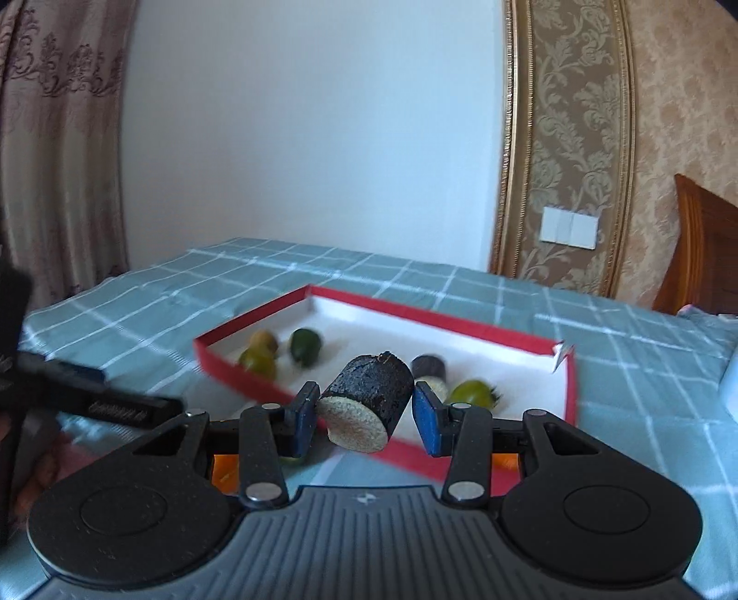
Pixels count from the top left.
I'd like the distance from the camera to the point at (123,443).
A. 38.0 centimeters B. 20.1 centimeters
B

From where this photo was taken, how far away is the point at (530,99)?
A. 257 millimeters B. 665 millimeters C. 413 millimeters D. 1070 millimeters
B

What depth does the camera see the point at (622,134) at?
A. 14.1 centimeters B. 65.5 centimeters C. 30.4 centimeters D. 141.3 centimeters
B

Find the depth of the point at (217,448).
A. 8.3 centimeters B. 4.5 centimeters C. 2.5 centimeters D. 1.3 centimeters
A

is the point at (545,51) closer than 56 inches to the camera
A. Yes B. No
A

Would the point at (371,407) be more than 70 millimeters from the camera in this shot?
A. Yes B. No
A

